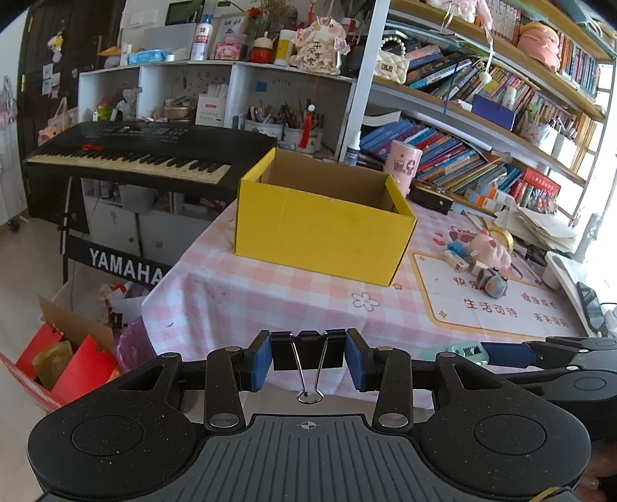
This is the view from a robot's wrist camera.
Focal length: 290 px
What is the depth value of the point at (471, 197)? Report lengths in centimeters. About 85.2 cm.
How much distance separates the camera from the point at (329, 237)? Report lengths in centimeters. About 37.9 cm.
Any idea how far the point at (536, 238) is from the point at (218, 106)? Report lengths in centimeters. About 114.2 cm.
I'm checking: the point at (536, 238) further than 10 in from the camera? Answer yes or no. Yes.
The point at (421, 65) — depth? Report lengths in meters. About 0.680 m.
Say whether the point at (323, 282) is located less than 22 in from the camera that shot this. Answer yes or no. Yes.
